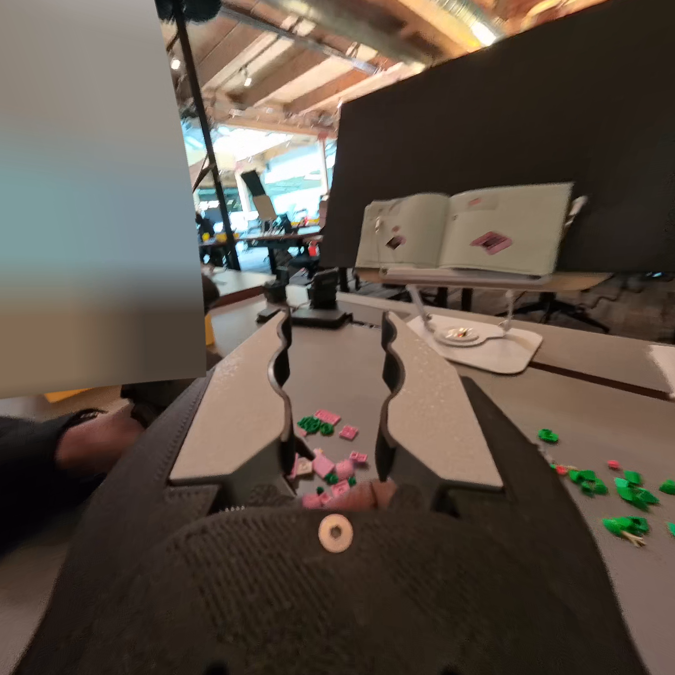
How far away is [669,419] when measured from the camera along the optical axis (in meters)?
0.293

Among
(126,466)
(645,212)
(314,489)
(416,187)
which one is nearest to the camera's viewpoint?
(126,466)

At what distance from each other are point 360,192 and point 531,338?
37.6 centimetres

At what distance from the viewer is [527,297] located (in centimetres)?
272.4

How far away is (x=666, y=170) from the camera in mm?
279

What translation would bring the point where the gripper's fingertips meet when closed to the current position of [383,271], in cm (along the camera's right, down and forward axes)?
(7.1, -8.7, 28.3)

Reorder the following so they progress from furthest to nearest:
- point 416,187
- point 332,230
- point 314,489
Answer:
point 332,230 > point 416,187 > point 314,489

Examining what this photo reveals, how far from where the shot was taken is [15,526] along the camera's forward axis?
247mm

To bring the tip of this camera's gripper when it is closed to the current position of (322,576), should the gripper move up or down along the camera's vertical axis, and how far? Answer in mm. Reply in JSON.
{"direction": "down", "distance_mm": 52}

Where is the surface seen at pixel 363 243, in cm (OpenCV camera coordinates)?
(4.3, -15.5, 46.6)

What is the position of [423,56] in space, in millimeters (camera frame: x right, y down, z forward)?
(1086, -3533, 3565)

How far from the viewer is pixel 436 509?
0.067 meters

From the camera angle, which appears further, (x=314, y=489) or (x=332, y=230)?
(x=332, y=230)

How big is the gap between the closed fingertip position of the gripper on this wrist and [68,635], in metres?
0.131

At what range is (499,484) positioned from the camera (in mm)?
62

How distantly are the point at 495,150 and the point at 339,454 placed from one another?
0.414 meters

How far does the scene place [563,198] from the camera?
0.315 meters

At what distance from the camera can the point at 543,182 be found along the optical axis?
0.331 metres

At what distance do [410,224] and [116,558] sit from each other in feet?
1.449

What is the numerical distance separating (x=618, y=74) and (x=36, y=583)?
0.697 meters

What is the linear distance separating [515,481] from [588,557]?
0.015 m

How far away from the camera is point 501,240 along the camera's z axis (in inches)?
13.48

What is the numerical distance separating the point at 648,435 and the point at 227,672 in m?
0.401

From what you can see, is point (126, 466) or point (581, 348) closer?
point (126, 466)

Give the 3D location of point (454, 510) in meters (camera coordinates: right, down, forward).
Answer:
(0.025, 0.037, 0.060)

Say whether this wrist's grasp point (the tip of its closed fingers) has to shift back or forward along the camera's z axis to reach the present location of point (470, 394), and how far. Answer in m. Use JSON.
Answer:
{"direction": "back", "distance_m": 0.068}
